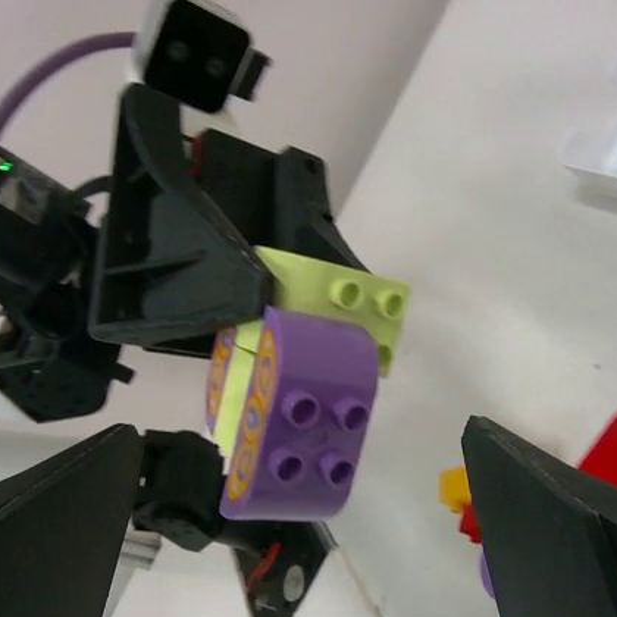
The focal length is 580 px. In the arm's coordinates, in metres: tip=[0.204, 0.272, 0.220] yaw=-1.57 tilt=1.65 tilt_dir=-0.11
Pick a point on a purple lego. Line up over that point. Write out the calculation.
Purple lego: at (313, 381)
Spot straight below the gripper: (301, 431)
Error right in the picture: about 0.006 m
Error up in the picture: about 0.014 m
Picture right, in the arm's axes = (cos(yaw), sin(yaw)) = (cos(-1.57), sin(-1.57)) = (0.001, -1.000)
Picture up, in the arm's axes = (-sin(yaw), cos(yaw)) = (1.000, 0.001)
Move = error right * picture right + error up * picture up = 0.006 * (0.001, -1.000) + 0.014 * (1.000, 0.001) = (0.014, -0.006) m
New position = tip + move = (0.204, 0.272) + (0.014, -0.006) = (0.218, 0.266) m
Length of the move = sqrt(0.014^2 + (-0.006)^2) = 0.015 m
Already lined up (within 0.02 m)? 0.015 < 0.02, so yes
